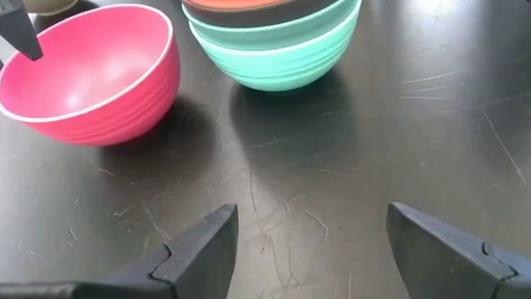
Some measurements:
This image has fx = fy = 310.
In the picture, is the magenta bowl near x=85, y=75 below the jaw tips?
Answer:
No
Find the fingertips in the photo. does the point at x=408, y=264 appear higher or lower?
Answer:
Lower
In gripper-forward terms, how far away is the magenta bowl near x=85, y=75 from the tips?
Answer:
0.204 m
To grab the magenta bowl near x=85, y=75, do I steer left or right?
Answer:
Left
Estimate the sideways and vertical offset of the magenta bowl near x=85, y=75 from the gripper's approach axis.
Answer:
0.199 m to the left and 0.035 m up
